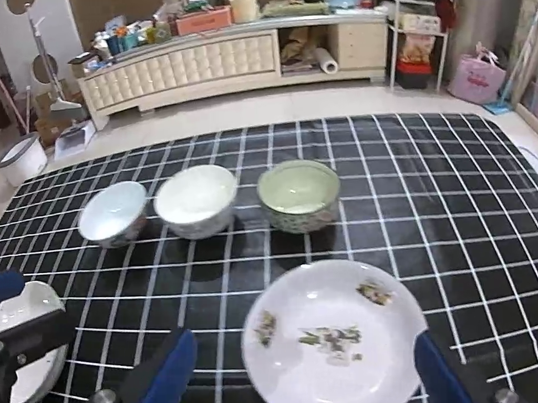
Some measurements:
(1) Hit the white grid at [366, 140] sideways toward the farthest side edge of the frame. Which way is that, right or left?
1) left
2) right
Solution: 1
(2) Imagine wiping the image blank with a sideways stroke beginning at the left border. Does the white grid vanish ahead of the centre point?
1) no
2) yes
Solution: 1
